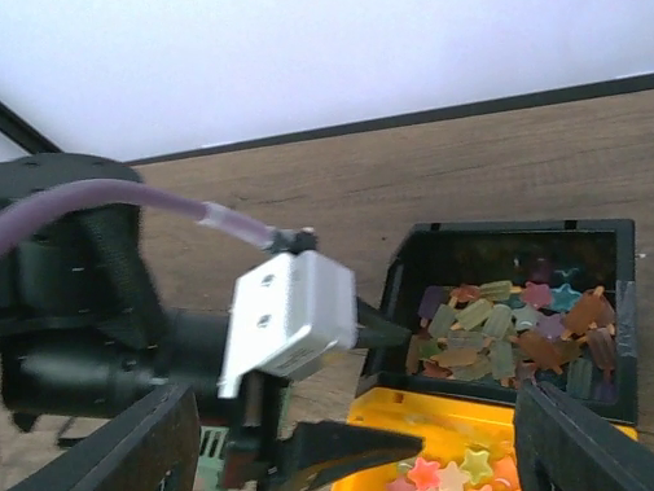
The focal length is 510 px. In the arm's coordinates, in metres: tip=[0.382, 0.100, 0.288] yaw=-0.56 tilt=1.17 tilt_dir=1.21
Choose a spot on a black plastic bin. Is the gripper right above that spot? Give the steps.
Black plastic bin: at (440, 254)
Where the gripper would land: below the image
Gap right in the image ≈ -0.031 m
Gap up in the image ≈ 0.196 m
Image right, in the arm's axes = (cos(yaw), sin(yaw)) = (cos(-0.56), sin(-0.56)) = (0.847, -0.531)
Image up, in the arm's axes = (-sin(yaw), cos(yaw)) = (0.531, 0.847)
Move = gap right · image right + gap up · image up = -0.031 · (0.847, -0.531) + 0.196 · (0.531, 0.847) = (0.078, 0.182) m
New position = tip + move = (0.382, 0.100) + (0.078, 0.182) = (0.460, 0.282) m
Length of the move = √(0.078² + 0.182²) = 0.198 m
Lined up (within 0.02 m)? 0.198 ≥ 0.02, so no
